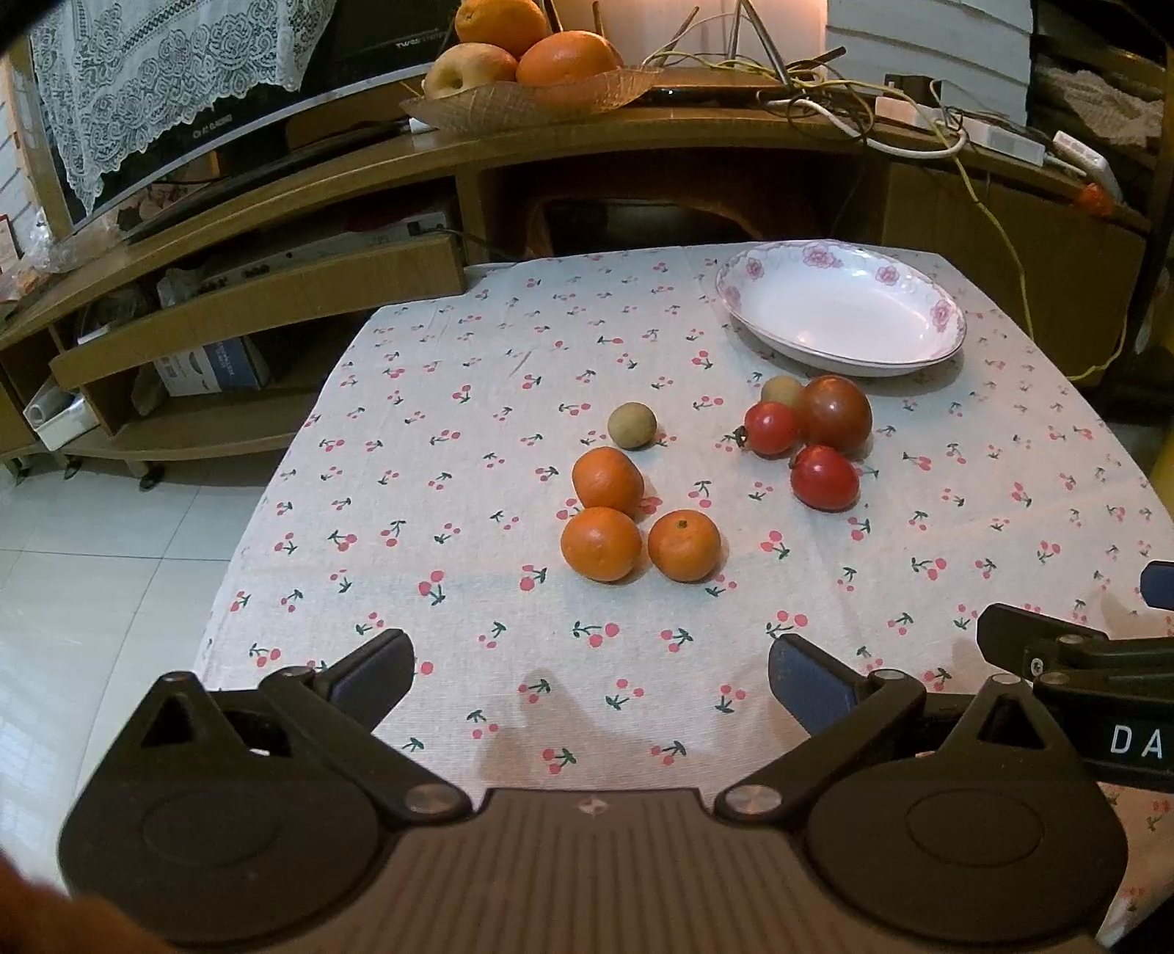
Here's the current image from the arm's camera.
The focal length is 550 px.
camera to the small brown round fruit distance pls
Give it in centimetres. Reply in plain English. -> In camera coordinates, the small brown round fruit has a depth of 28.1 cm.
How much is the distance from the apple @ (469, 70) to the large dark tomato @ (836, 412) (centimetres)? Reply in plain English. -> distance from the apple to the large dark tomato is roughly 38.4 cm
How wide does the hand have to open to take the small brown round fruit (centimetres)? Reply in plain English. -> The width across the small brown round fruit works out to 2.6 cm.
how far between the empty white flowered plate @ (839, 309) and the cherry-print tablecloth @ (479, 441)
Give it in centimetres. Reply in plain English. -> The distance from the empty white flowered plate to the cherry-print tablecloth is 27.6 cm.
